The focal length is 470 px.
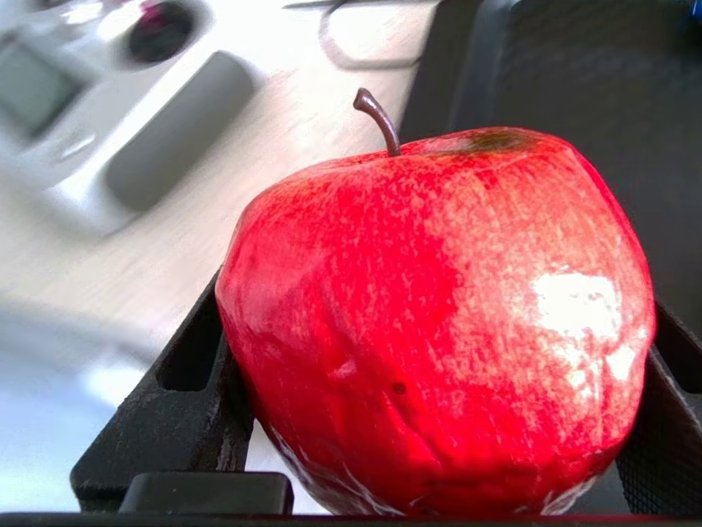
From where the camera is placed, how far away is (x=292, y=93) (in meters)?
0.320

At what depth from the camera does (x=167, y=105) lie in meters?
0.260

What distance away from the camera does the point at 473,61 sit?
25.2 centimetres

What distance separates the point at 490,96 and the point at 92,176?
8.44 inches

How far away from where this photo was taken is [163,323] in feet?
0.848

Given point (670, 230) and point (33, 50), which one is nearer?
point (670, 230)

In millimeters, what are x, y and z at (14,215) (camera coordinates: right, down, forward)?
(-210, -30, 315)

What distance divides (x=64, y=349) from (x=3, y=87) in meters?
0.154

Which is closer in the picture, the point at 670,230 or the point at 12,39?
the point at 670,230

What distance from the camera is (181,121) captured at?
0.271 m

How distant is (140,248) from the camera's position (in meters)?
0.284

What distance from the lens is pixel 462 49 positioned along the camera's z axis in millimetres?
253

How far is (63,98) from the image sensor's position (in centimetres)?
27.2

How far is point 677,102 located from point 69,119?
323mm

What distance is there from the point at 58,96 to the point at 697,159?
338mm

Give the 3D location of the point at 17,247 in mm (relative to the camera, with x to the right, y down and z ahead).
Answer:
(-200, -10, 301)

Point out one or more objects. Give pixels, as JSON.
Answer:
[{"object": "glossy red apple", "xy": [436, 323]}]
